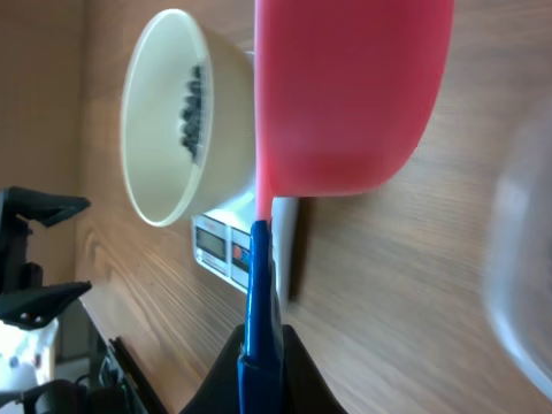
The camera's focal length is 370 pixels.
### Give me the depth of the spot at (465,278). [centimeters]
About 21.5 centimetres.

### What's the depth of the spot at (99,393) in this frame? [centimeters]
57.4 centimetres.

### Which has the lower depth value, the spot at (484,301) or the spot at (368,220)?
It looks like the spot at (484,301) is nearer.

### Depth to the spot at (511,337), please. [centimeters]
It's 19.7 centimetres away.

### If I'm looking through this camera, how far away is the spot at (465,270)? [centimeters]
Around 21.5 centimetres.

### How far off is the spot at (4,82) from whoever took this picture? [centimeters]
83.3 centimetres.

